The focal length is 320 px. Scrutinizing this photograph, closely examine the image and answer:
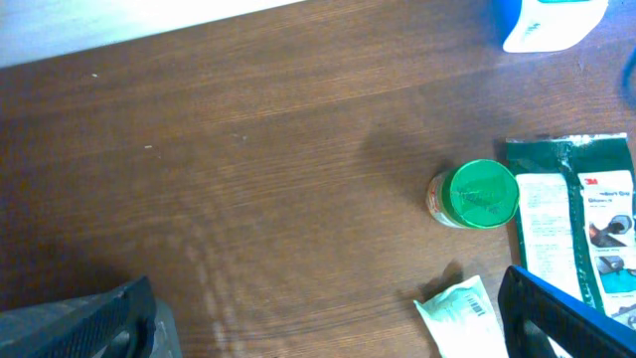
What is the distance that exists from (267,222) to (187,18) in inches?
11.54

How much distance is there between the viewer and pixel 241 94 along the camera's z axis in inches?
16.49

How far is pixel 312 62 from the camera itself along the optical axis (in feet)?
1.376

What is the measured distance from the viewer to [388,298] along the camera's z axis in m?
0.377

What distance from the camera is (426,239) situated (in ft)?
1.257

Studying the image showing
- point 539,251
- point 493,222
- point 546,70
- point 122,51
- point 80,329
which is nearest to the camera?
point 80,329

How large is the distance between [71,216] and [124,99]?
0.165 m

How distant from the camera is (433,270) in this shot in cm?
37.8

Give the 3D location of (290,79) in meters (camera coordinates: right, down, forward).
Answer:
(-0.036, -0.130, 0.418)

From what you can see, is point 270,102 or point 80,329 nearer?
point 80,329

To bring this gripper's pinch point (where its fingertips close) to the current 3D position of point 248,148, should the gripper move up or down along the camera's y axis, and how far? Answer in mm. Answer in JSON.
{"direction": "up", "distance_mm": 73}

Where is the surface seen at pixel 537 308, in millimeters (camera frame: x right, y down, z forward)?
(50, 30, 74)

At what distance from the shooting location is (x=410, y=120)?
402 millimetres

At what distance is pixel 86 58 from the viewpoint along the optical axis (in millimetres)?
438

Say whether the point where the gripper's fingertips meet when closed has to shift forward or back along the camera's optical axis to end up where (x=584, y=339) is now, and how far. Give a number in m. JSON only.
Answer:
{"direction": "back", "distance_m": 0.034}

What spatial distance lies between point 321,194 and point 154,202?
212 mm

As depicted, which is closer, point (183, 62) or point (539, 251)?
point (539, 251)

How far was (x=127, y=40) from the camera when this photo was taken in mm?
439

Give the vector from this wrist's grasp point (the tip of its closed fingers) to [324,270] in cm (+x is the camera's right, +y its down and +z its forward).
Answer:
(0.8, 7.5, 28.9)

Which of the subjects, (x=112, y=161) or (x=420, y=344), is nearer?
(x=420, y=344)

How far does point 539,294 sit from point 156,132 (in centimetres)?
44.2

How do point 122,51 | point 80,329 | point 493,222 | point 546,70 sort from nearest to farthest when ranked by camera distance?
point 80,329, point 493,222, point 546,70, point 122,51

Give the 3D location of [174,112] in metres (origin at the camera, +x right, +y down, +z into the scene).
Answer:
(-0.189, -0.087, 0.421)

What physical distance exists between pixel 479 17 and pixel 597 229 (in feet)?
0.957

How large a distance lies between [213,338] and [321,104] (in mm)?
313

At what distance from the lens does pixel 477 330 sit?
339 mm

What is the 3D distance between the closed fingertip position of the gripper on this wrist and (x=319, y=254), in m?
0.297
